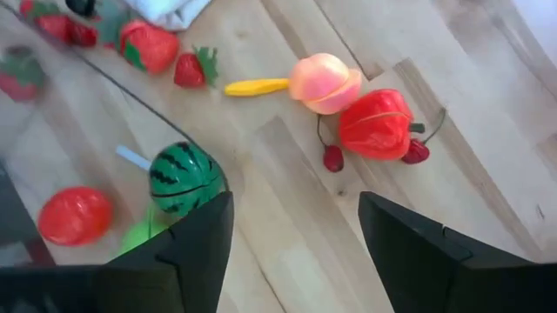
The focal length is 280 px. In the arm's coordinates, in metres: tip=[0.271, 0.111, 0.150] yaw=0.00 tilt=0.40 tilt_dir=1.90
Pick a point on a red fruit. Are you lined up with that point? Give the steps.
Red fruit: at (333, 160)
Spot straight below the gripper: (311, 178)
Error right in the picture ≈ 0.019 m
Error up in the picture ≈ 0.016 m
Picture right, in the arm's axes = (cos(yaw), sin(yaw)) = (cos(0.00), sin(0.00)) = (1.000, 0.000)
Picture up, in the arm's axes = (-sin(yaw), cos(yaw)) = (0.000, 1.000)
Move = error right · picture right + error up · picture up = 0.019 · (1.000, 0.000) + 0.016 · (0.000, 1.000) = (0.019, 0.016) m
Target = tip + move = (0.271, 0.111) + (0.019, 0.016) = (0.290, 0.127) m
Length of the move = √(0.019² + 0.016²) = 0.025 m
Lined up (within 0.02 m)? 0.025 ≥ 0.02, so no
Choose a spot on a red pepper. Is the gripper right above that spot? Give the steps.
Red pepper: at (376, 127)
Spot straight below the gripper: (311, 178)
Error right in the picture ≈ 0.050 m
Error up in the picture ≈ 0.042 m
Picture right, in the arm's axes = (cos(yaw), sin(yaw)) = (cos(0.00), sin(0.00)) = (1.000, 0.000)
Picture up, in the arm's axes = (-sin(yaw), cos(yaw)) = (0.000, 1.000)
Move = error right · picture right + error up · picture up = 0.050 · (1.000, 0.000) + 0.042 · (0.000, 1.000) = (0.050, 0.042) m
Target = tip + move = (0.271, 0.111) + (0.050, 0.042) = (0.321, 0.153) m
Length of the move = √(0.050² + 0.042²) = 0.065 m
Lined up (within 0.02 m)? 0.065 ≥ 0.02, so no
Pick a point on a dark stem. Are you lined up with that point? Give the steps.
Dark stem: at (444, 109)
Spot straight below the gripper: (311, 178)
Error right in the picture ≈ 0.122 m
Error up in the picture ≈ 0.063 m
Picture right, in the arm's axes = (cos(yaw), sin(yaw)) = (cos(0.00), sin(0.00)) = (1.000, 0.000)
Picture up, in the arm's axes = (-sin(yaw), cos(yaw)) = (0.000, 1.000)
Move = error right · picture right + error up · picture up = 0.122 · (1.000, 0.000) + 0.063 · (0.000, 1.000) = (0.122, 0.063) m
Target = tip + move = (0.271, 0.111) + (0.122, 0.063) = (0.393, 0.174) m
Length of the move = √(0.122² + 0.063²) = 0.137 m
Lined up (within 0.02 m)? 0.137 ≥ 0.02, so no
